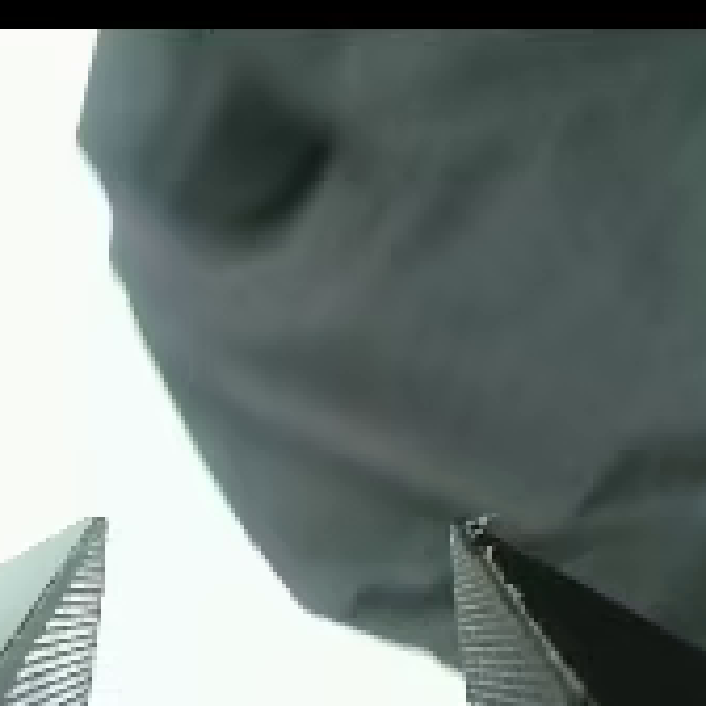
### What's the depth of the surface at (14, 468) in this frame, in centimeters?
Roughly 26 centimeters from the viewpoint.

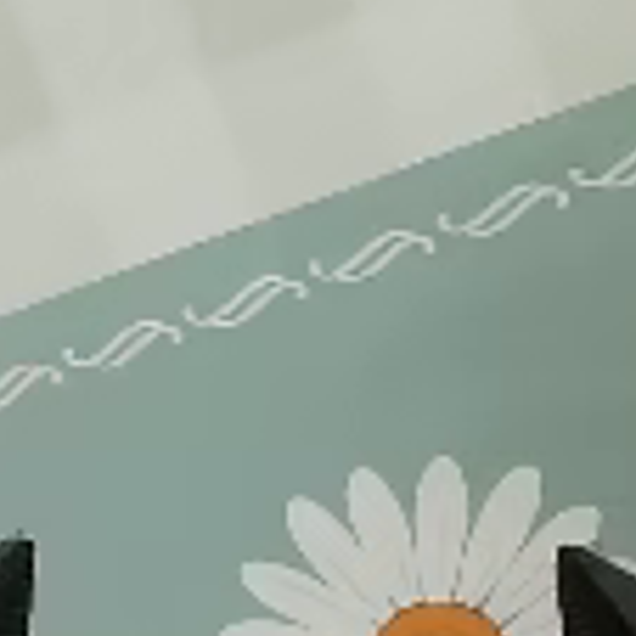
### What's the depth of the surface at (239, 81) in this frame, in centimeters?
Roughly 34 centimeters from the viewpoint.

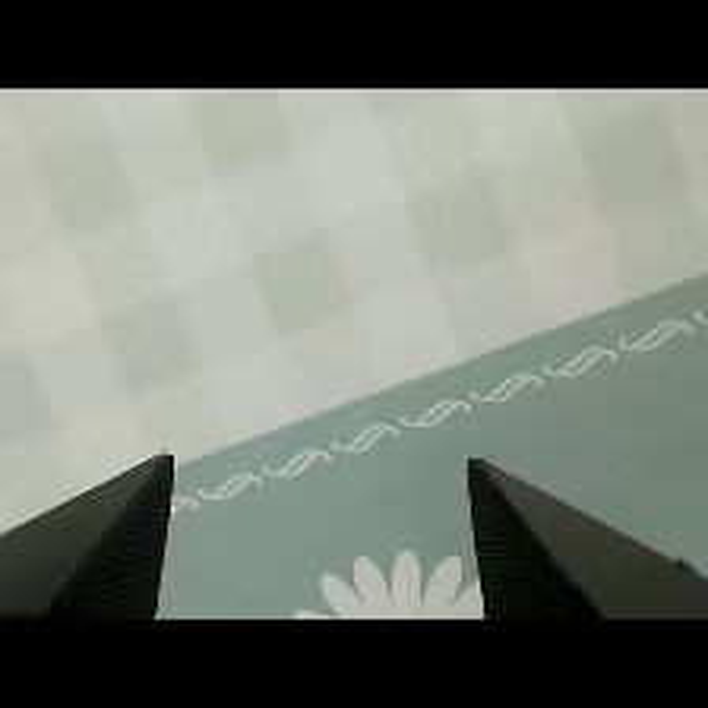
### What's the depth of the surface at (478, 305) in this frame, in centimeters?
Roughly 34 centimeters from the viewpoint.

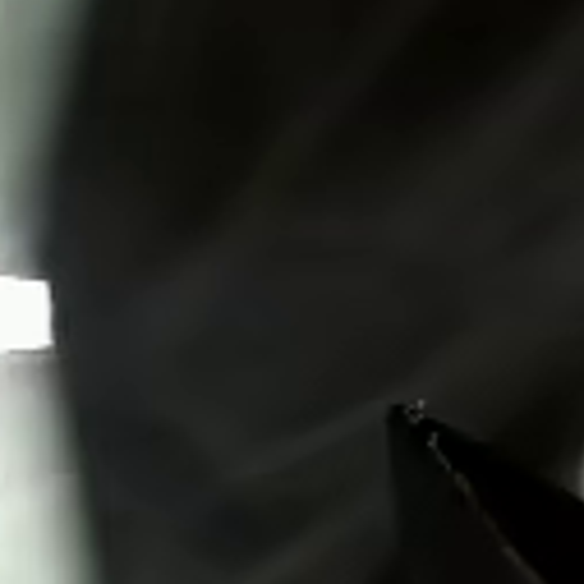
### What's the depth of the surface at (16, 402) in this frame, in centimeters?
Roughly 19 centimeters from the viewpoint.

